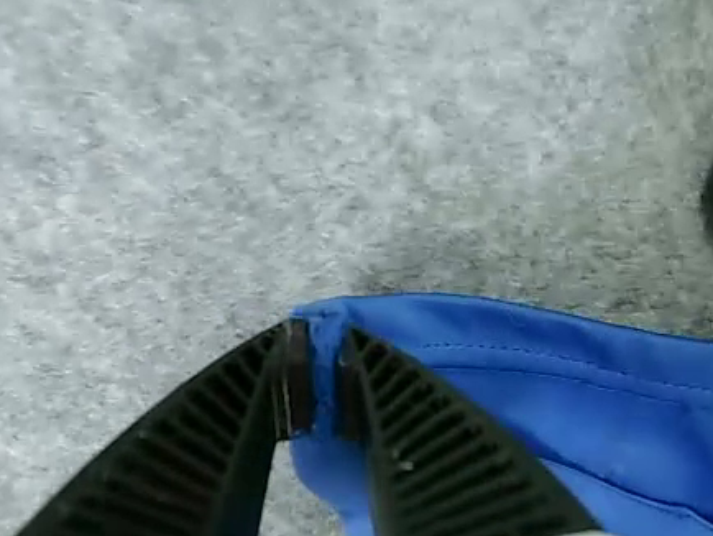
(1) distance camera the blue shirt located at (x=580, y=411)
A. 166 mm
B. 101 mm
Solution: A. 166 mm
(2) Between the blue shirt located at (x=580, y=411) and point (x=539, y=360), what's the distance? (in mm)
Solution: 16 mm.
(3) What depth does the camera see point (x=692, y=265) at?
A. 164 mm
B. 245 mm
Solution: A. 164 mm
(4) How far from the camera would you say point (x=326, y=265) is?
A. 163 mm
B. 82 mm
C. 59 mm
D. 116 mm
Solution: A. 163 mm
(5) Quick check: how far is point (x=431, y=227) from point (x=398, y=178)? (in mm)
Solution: 13 mm.
